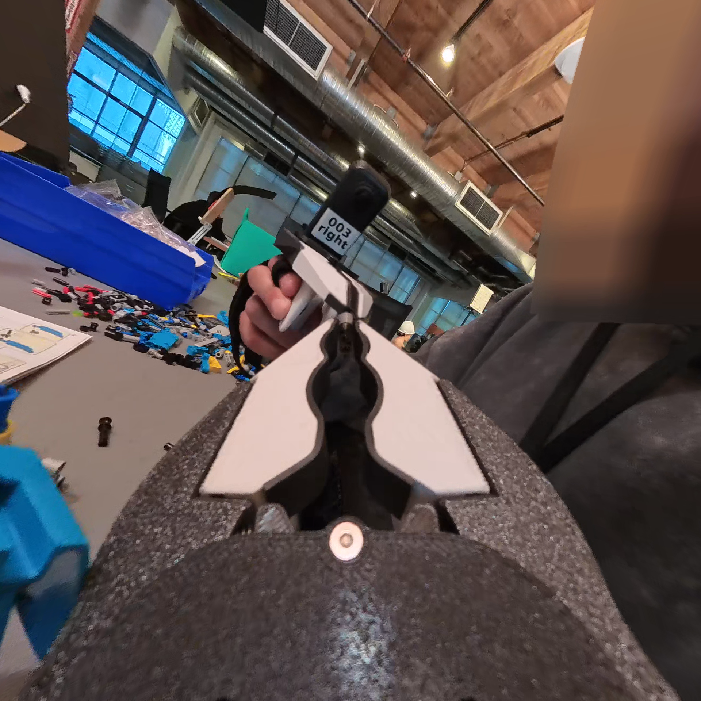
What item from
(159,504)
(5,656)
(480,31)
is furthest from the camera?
(480,31)

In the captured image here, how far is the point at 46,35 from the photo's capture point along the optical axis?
1.190 feet

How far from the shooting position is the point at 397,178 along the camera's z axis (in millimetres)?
4674

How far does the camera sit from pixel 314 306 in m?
0.252

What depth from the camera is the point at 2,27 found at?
0.314 meters

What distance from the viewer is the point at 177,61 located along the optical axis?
4597mm

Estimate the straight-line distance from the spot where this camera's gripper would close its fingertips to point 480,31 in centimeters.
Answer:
376.9

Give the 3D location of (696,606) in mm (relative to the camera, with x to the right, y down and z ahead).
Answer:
(173, 128, 147)

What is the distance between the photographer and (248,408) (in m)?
0.084

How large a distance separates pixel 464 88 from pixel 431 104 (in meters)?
0.433

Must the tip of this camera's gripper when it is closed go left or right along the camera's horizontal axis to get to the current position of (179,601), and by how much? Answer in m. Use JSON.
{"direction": "left", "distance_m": 0.026}

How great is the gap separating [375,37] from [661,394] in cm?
393.4

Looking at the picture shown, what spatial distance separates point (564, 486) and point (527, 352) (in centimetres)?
13.9

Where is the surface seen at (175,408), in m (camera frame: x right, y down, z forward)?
(-0.165, 0.055, 0.277)

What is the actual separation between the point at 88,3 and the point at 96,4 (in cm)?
8.3

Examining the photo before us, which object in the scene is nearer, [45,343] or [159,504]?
[159,504]

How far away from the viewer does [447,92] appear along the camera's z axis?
3.156 m

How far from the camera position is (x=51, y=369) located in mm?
238

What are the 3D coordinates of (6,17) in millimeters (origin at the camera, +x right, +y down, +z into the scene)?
(-371, -359, 317)

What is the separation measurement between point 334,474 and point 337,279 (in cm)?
20.8

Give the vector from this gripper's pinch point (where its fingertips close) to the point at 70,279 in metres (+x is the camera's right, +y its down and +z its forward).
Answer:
(-0.391, -0.084, 0.258)

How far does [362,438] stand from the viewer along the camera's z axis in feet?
1.279

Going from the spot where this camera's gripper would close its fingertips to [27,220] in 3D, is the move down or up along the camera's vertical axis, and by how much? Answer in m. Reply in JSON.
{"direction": "up", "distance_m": 0.166}

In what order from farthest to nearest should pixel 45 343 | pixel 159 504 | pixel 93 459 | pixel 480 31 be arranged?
pixel 480 31
pixel 45 343
pixel 93 459
pixel 159 504

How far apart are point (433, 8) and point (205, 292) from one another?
3433 millimetres

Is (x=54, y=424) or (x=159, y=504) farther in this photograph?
(x=54, y=424)

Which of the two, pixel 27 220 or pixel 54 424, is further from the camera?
pixel 27 220
